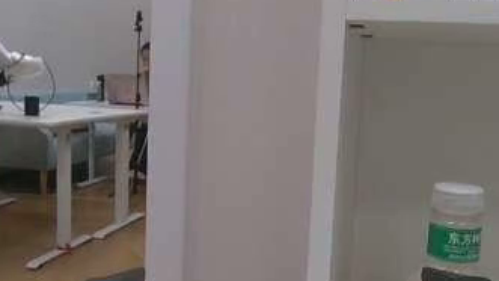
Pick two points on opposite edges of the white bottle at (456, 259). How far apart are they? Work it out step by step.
Actual size: about 3.8 cm
Edge pixels: (427, 252), (476, 265)
Size in pixels = sqrt((476 - 427)^2 + (265 - 252)^2) = 51 px
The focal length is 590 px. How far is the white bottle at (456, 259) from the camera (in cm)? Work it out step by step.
Depth = focal length * actual size / size in pixels = 590 * 3.8 / 51 = 44.0 cm
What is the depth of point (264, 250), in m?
0.746
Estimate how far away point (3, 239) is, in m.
3.421
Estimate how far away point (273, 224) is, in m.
0.739
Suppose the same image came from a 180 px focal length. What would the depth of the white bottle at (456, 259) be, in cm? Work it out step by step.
Depth = focal length * actual size / size in pixels = 180 * 3.8 / 51 = 13.4 cm
